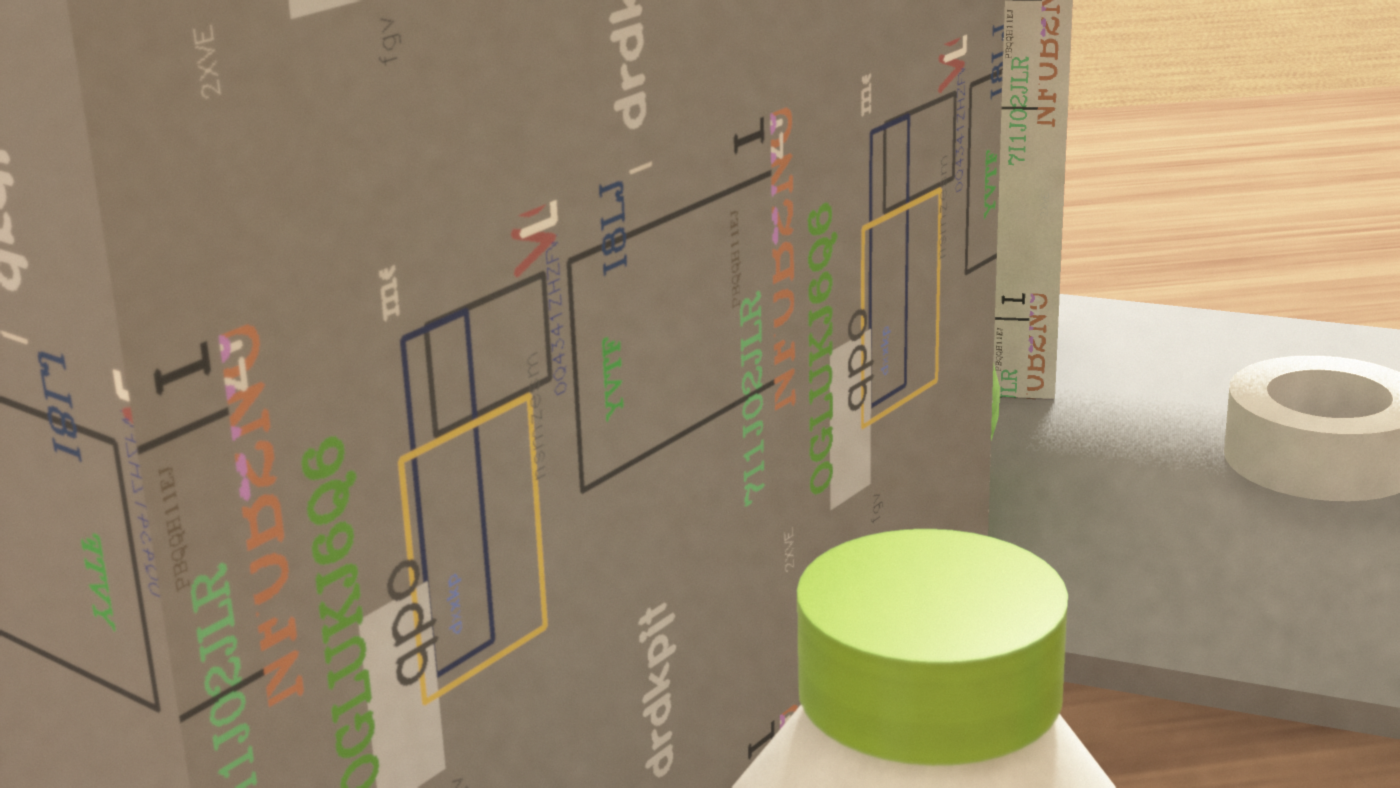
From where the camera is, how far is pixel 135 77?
0.220 meters

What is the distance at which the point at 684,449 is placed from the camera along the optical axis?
0.320m

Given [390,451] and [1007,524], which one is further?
[1007,524]

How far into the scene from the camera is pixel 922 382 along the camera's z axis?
37.8 cm

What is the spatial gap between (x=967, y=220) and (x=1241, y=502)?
0.177 meters

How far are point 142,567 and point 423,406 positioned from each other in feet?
0.150

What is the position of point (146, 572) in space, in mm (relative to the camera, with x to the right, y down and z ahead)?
(-66, 21, 240)

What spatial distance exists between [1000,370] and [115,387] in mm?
380

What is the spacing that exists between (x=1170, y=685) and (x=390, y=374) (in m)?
0.243

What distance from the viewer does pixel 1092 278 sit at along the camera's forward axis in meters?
0.691

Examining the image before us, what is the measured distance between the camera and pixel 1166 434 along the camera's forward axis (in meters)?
0.557

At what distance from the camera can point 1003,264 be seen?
565mm

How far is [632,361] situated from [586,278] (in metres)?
0.019

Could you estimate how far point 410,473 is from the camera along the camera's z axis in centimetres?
27.0

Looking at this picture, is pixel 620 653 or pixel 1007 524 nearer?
pixel 620 653

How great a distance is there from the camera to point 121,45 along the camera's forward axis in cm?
21.8

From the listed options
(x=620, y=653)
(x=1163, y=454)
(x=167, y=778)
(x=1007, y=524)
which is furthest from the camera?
(x=1163, y=454)

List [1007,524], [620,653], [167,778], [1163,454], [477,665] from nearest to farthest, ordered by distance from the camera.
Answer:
[167,778] → [477,665] → [620,653] → [1007,524] → [1163,454]

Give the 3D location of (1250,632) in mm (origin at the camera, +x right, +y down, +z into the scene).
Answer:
(125, 54, 459)

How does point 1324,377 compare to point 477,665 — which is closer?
point 477,665

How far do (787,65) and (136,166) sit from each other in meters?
0.126

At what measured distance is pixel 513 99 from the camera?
0.270m

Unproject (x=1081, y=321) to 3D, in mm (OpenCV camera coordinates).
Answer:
(120, -23, 635)
